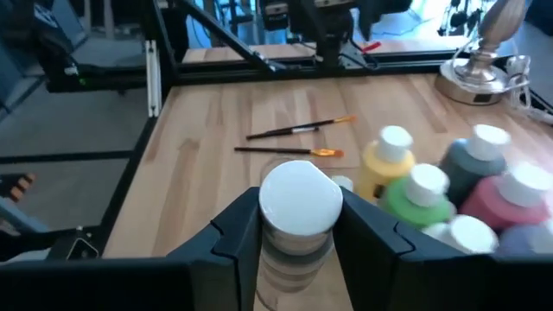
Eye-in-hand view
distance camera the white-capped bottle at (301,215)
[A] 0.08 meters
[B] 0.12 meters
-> [A]
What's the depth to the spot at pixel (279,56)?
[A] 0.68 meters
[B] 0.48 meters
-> [A]
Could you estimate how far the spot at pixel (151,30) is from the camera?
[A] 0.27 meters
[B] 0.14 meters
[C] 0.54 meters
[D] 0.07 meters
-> [C]
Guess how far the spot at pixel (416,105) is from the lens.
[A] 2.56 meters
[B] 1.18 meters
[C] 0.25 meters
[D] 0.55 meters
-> [D]
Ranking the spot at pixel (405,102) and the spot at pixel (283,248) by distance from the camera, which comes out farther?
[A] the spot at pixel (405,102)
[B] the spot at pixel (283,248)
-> [A]
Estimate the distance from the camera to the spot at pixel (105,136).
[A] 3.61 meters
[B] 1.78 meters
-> [B]
